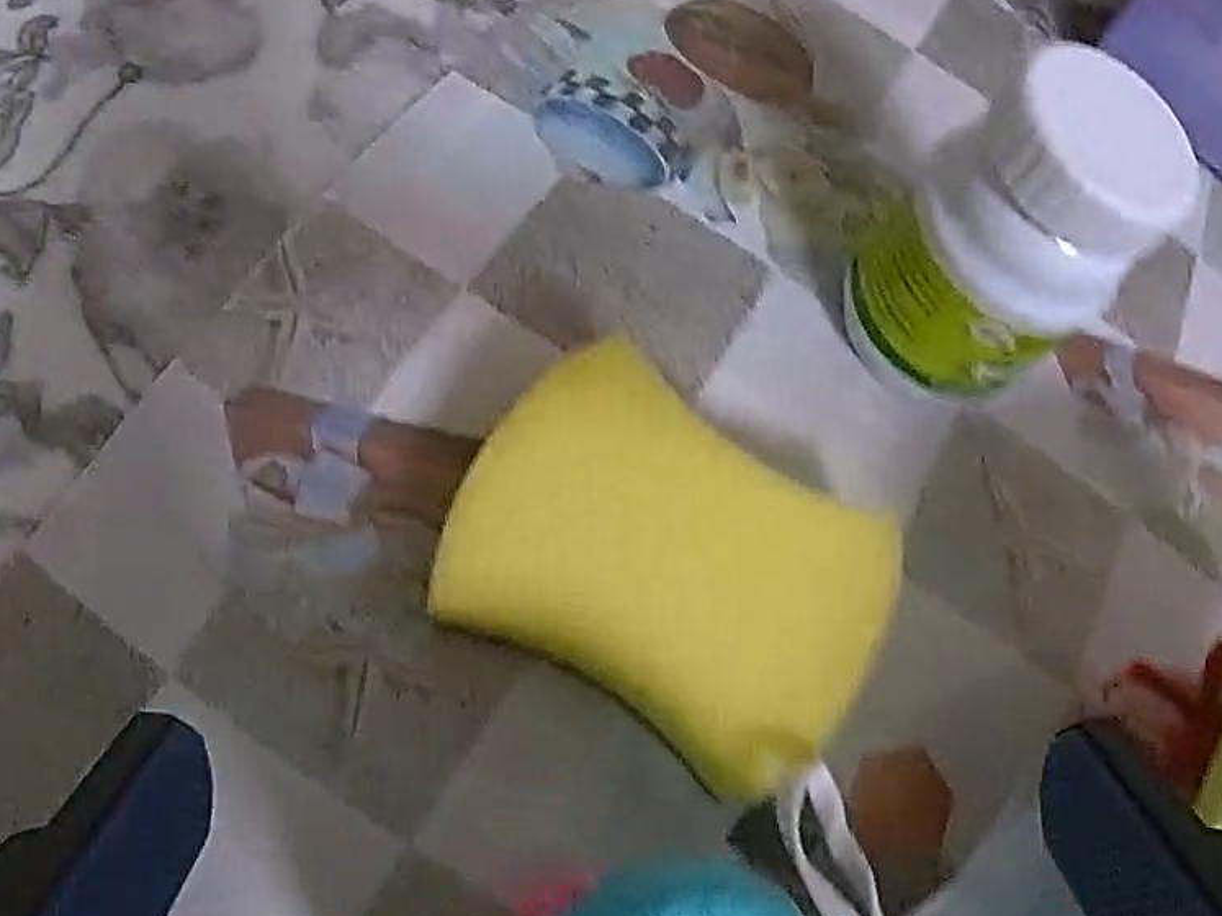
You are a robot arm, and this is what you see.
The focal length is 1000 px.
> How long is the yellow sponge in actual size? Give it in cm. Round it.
10
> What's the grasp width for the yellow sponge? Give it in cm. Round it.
6
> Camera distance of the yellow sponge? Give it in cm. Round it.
21
